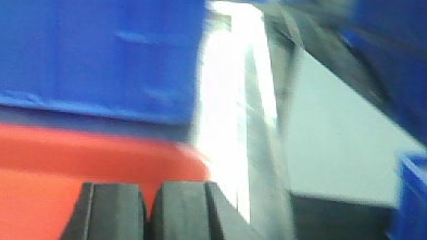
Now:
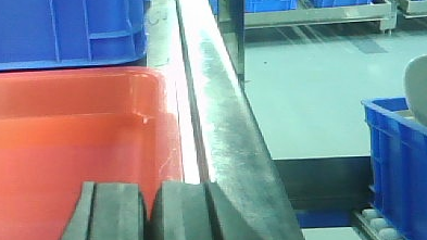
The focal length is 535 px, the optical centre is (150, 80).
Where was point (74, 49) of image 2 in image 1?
[128, 100]
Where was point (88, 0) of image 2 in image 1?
[150, 62]
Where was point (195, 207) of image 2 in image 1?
on the gripper
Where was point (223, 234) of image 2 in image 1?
on the gripper
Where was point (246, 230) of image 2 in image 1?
on the gripper
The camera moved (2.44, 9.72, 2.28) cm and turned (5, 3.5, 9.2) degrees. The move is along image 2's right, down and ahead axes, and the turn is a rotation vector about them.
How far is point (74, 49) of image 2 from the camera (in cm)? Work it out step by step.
Match in image 1: (128, 100)
Lens distortion: small
Corrected for the turn = (128, 100) rotated by (-5, -3.5, -9.2) degrees = (102, 153)
Shift in y = 153 - 49 = 104 px
Pixels from centre = 153 - 80 = 73 px
Depth = (focal length * move down - pixels from centre * move ahead) / shift = (535 * 9.72 - 73 * 2.28) / 104 = (5200.2 - 166.44) / 104 = 5033.76 / 104 = 48.4 cm
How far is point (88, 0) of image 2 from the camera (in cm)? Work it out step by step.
Match in image 1: (150, 62)
Lens distortion: small
Corrected for the turn = (150, 62) rotated by (-5, -3.5, -9.2) degrees = (118, 111)
Shift in y = 111 - 0 = 111 px
Pixels from centre = 111 - 80 = 31 px
Depth = (focal length * move down - pixels from centre * move ahead) / shift = (535 * 9.72 - 31 * 2.28) / 111 = (5200.2 - 70.68) / 111 = 5129.52 / 111 = 46.2 cm
